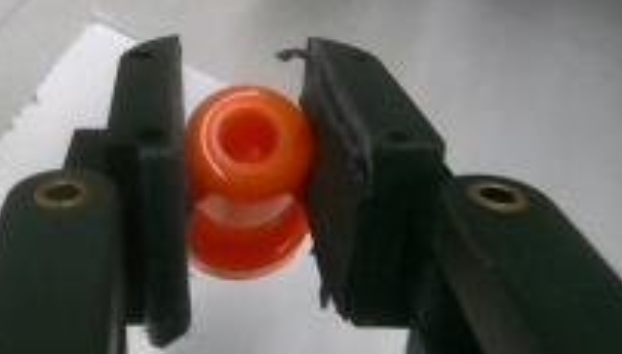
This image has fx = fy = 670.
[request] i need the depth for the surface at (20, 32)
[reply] 6.9 inches
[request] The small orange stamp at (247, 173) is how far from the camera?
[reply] 3.8 inches
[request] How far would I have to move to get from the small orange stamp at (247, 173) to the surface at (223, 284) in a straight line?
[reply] 2.6 inches
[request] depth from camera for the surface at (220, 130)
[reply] 3.9 inches
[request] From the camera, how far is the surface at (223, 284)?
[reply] 6.2 inches
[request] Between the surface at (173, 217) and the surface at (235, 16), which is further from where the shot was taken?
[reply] the surface at (235, 16)
